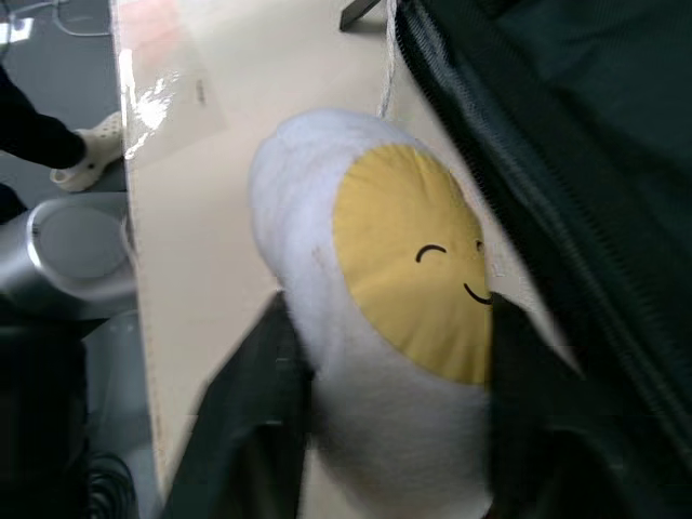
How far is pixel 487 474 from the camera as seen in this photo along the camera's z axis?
6.6cm

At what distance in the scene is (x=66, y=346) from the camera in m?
0.273

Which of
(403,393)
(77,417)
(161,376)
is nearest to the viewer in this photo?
(403,393)

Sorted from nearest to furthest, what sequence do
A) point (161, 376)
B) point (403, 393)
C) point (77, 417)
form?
1. point (403, 393)
2. point (161, 376)
3. point (77, 417)

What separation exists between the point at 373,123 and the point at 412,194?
0.96 inches

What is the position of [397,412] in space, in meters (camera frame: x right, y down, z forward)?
(0.008, 0.023, 0.062)

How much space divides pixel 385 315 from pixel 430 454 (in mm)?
22

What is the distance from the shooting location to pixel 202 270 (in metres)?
0.148

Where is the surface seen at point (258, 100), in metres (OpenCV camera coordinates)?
(-0.034, -0.062, 0.168)

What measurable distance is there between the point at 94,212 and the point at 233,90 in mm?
184

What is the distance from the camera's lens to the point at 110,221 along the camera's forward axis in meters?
0.302

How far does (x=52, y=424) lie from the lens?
0.808 feet

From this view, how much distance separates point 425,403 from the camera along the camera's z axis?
0.062 meters

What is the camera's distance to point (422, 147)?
0.080 m

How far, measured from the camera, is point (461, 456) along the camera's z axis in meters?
0.064

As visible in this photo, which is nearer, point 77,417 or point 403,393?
point 403,393

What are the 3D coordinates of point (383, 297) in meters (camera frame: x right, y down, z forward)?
(0.006, 0.006, 0.062)

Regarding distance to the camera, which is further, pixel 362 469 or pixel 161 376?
pixel 161 376

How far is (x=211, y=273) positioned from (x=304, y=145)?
0.257ft

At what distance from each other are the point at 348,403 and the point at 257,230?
1.57 inches

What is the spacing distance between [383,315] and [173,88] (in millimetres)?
161

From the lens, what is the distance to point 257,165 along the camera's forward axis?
9.5 cm
